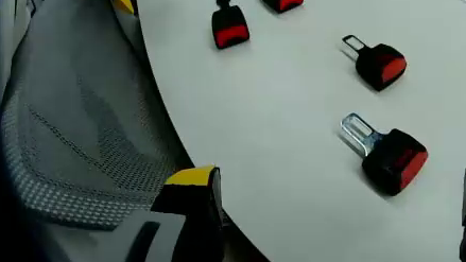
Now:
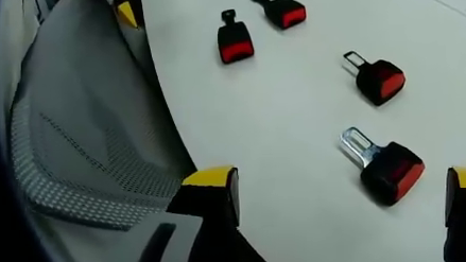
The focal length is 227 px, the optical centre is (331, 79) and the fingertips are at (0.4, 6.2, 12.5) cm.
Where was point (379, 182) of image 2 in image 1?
[382, 172]
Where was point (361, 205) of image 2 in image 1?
[362, 195]
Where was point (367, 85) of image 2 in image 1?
[367, 70]
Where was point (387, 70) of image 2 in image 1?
[388, 54]
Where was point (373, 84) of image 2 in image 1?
[373, 69]
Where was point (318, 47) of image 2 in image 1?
[316, 30]
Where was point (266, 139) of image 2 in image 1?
[262, 126]
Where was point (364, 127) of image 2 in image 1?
[365, 114]
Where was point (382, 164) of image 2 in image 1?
[384, 153]
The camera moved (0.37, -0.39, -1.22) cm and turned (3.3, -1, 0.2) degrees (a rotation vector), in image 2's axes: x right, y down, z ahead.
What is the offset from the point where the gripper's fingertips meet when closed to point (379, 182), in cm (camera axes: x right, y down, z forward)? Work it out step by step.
Match in image 1: (382, 172)
Lens distortion: too large to triangulate
Depth ~ 19.3 cm
Right of the camera ~ 4.5 cm
Down from the camera ~ 9.7 cm
Offset = (right, down, depth) - fingertips = (4.5, 9.7, 19.3) - (0.4, 6.2, 12.5) = (4.1, 3.5, 6.8) cm
Between the fingers? no
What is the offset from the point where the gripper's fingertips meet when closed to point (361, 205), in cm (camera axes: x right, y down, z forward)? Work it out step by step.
Match in image 1: (362, 195)
Lens distortion: too large to triangulate
Depth ~ 19.6 cm
Right of the camera ~ 3.0 cm
Down from the camera ~ 12.4 cm
Offset = (right, down, depth) - fingertips = (3.0, 12.4, 19.6) - (0.4, 6.2, 12.5) = (2.6, 6.2, 7.1) cm
Between the fingers? no
